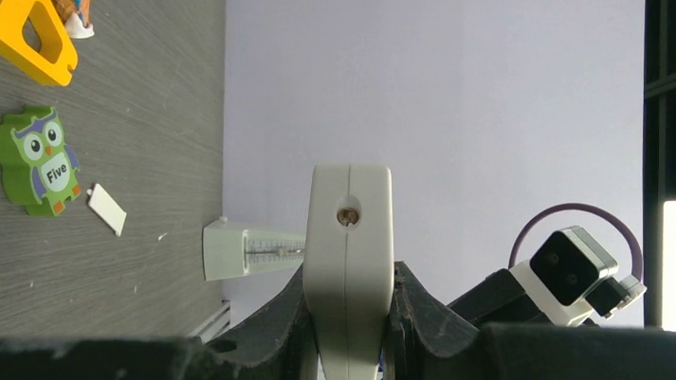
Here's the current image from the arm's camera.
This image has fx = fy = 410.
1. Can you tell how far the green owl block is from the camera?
Somewhere near 10.6 inches.
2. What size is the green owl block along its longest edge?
Somewhere around 2.8 inches.
